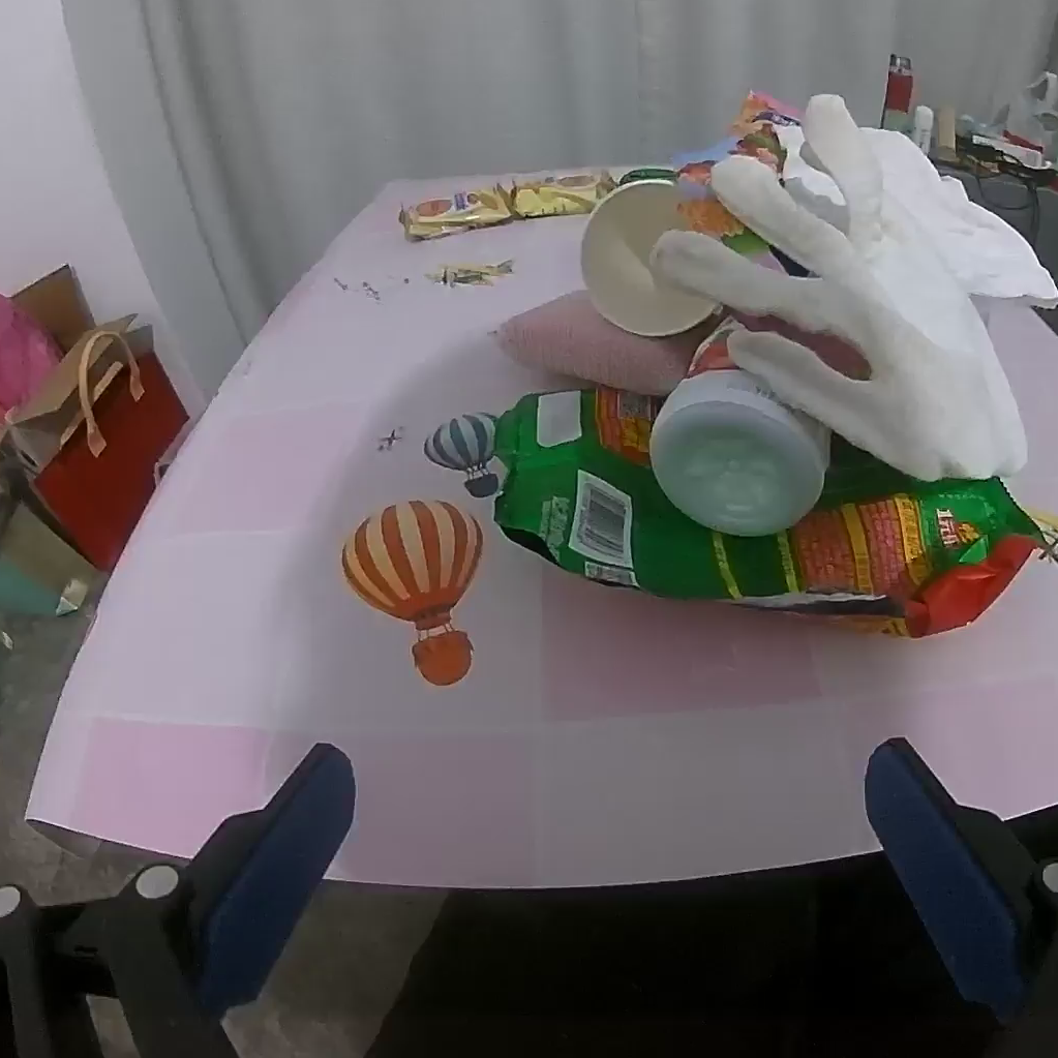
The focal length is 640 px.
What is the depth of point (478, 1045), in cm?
17.6
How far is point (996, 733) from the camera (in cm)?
19.6
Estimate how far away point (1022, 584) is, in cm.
23.3
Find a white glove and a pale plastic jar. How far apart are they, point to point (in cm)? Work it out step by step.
White glove: pixel (898, 329), depth ≈ 19.5 cm
Pale plastic jar: pixel (735, 460), depth ≈ 22.2 cm
Offset in the image plane ≈ 7.2 cm
Depth offset = 22.2 - 19.5 = 2.7 cm
Straight-line distance = sqrt(offset in the image plane^2 + depth offset^2) = sqrt(7.2^2 + 2.7^2) = 7.7 cm
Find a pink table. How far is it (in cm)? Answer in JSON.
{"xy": [629, 744], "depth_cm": 20.7}
